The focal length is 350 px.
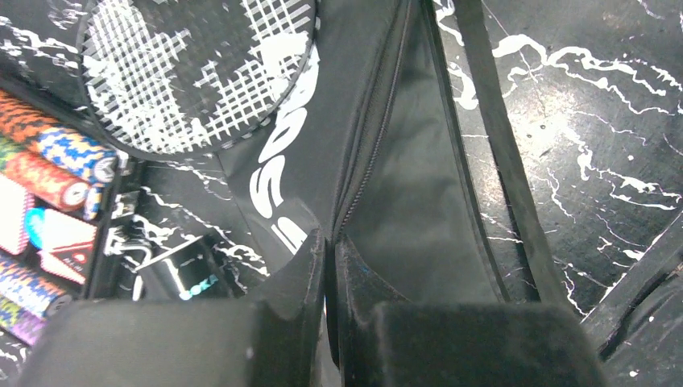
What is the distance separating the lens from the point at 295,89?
28.9 cm

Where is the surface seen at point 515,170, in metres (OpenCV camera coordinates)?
(0.145, -0.022, 0.279)

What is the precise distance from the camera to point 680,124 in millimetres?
246

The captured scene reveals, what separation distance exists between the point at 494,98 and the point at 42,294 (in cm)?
50.3

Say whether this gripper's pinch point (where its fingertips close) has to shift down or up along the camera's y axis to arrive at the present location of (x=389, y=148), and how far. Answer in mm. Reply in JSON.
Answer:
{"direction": "up", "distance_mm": 58}

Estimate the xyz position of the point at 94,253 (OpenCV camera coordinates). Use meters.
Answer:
(-0.246, 0.057, 0.354)

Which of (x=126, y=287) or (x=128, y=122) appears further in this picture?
(x=126, y=287)

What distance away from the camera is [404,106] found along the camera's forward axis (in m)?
0.28

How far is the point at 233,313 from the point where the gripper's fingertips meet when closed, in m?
0.12

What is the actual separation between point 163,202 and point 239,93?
152 millimetres

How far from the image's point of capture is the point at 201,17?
0.983 feet

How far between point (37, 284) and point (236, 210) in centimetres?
25.9

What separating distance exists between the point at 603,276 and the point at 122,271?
18.92 inches

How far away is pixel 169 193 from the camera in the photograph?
1.195 feet

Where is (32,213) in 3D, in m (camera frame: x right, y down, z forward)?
(-0.336, 0.018, 0.383)

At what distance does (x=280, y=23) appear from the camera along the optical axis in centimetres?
28.4

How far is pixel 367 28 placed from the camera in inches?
10.72

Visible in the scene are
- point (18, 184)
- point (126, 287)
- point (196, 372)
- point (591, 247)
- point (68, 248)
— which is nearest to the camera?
point (196, 372)

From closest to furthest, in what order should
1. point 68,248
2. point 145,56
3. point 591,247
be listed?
point 591,247
point 145,56
point 68,248

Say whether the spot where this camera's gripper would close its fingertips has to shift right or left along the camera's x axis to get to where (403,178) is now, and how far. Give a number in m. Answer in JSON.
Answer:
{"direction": "right", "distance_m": 0.059}

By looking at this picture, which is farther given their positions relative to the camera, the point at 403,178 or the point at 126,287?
the point at 126,287

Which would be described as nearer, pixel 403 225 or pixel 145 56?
pixel 403 225

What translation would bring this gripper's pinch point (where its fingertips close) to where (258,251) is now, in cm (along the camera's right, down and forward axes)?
(-7.5, 3.8, 20.4)

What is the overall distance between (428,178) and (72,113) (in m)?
0.35

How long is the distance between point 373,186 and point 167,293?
0.21 meters

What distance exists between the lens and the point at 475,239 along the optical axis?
292mm

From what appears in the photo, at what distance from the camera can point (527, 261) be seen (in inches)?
11.50
